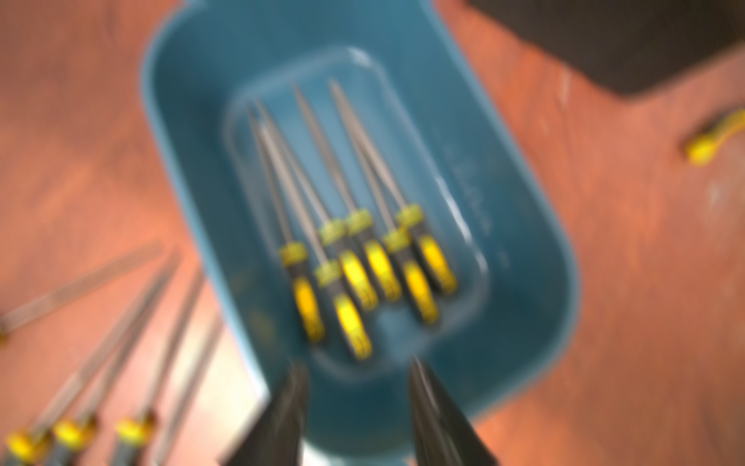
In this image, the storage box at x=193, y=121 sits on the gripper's left.
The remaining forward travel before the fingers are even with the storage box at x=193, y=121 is 11.9 cm.
